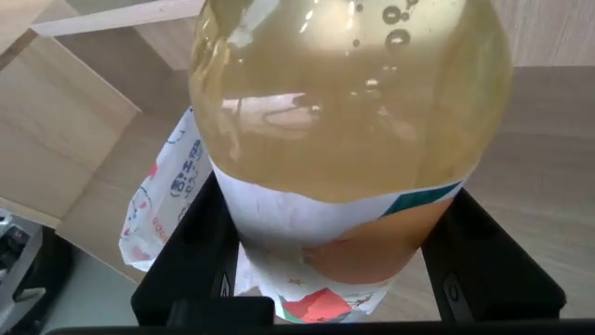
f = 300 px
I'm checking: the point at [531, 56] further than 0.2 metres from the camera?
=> Yes
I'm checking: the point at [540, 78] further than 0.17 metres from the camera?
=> Yes
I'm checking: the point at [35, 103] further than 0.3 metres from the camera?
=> Yes
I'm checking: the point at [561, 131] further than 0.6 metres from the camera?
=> No
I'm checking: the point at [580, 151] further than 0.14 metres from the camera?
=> Yes
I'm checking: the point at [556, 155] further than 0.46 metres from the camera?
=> No
